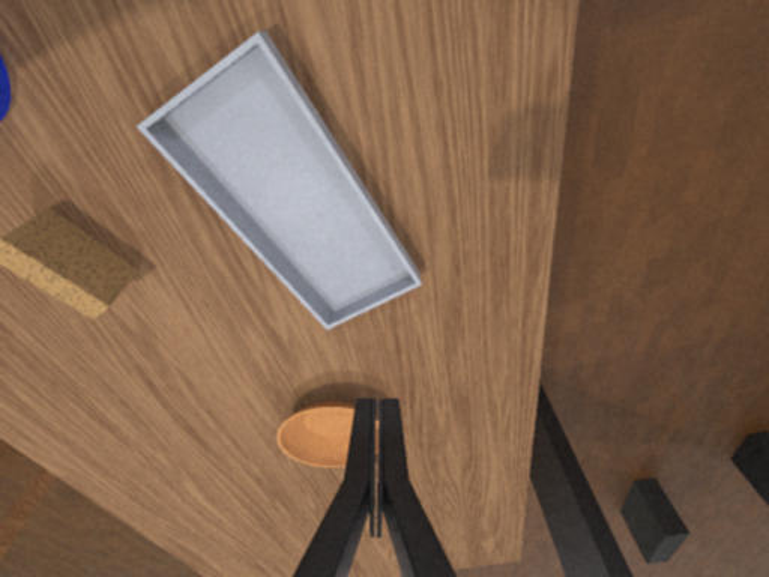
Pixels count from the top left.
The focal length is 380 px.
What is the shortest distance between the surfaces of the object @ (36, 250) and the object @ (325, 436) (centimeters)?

19.8 cm.

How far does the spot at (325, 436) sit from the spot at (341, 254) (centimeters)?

26.2 cm.

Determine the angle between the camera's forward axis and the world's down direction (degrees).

37°.

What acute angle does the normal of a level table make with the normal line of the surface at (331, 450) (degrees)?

43°.

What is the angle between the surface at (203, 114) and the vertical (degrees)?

90°.

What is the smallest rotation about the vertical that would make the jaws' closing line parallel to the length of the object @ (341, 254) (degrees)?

59°.

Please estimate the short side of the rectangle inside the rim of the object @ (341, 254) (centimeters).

8.9 cm.

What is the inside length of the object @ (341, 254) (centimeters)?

19.5 cm.

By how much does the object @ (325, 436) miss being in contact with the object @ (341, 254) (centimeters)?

9.8 cm.

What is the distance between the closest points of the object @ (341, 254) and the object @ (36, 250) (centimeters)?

10.4 cm.

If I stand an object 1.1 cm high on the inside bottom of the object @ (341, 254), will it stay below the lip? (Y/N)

Y.

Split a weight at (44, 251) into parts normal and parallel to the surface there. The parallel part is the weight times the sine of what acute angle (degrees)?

90°.

